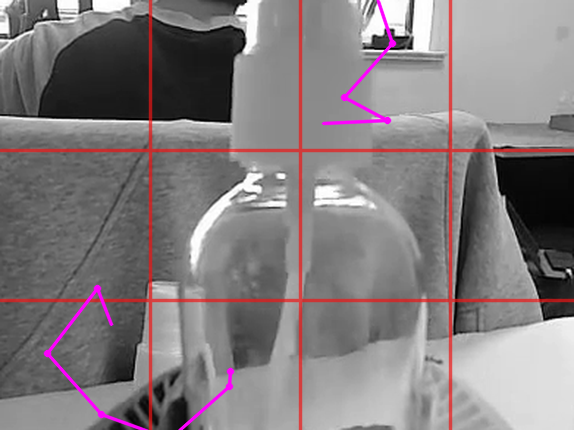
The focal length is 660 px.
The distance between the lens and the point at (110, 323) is 47.9 cm.
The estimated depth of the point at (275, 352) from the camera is 10.0 cm.
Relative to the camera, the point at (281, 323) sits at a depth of 10.0 cm.
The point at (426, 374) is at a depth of 11.5 cm.
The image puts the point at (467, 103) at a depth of 302.2 cm.
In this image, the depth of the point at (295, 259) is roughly 9.9 cm.
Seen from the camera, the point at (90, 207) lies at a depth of 44.5 cm.
